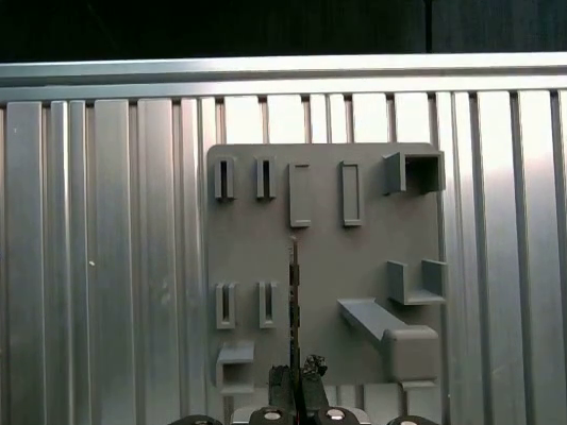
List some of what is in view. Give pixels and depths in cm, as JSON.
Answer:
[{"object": "grey fixture plate", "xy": [353, 256], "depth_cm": 38.1}]

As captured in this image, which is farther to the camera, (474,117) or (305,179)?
(474,117)

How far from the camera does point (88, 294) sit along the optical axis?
370mm

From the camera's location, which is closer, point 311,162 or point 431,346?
point 431,346

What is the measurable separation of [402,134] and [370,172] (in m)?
0.049

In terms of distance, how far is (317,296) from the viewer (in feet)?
1.244

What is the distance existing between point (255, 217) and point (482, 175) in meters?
0.215

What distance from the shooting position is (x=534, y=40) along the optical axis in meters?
1.268

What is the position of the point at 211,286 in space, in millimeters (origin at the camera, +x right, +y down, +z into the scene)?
(-64, 66, 374)

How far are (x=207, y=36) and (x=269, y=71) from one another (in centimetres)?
92.2

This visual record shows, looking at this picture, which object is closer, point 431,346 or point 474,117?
point 431,346

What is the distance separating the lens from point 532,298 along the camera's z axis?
39.7cm

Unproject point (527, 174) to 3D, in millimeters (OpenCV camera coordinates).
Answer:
(228, -35, 401)

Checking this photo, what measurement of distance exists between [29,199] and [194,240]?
0.502ft

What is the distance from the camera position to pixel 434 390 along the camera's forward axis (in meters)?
0.390

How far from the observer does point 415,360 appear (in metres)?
0.243

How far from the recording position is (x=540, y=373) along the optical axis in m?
0.396

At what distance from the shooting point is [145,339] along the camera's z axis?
0.373 meters
